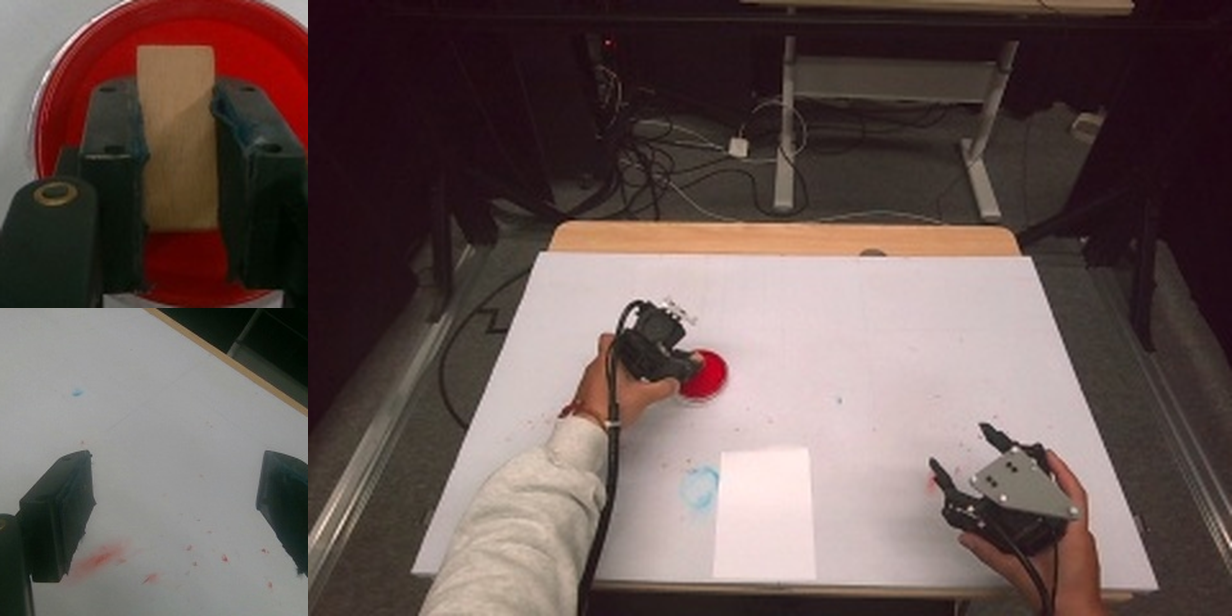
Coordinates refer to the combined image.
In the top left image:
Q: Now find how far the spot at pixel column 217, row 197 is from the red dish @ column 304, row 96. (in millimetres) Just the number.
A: 37
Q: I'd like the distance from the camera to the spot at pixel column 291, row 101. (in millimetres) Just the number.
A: 120
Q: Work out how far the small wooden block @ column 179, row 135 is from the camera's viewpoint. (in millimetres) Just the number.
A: 103
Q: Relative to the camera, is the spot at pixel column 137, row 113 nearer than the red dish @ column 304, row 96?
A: yes
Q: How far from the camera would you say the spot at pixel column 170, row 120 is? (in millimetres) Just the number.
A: 103
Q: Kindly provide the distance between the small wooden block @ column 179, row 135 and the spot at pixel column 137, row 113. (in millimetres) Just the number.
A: 12
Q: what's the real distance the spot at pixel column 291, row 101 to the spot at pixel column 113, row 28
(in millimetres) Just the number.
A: 46
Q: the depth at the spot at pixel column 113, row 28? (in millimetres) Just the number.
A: 119
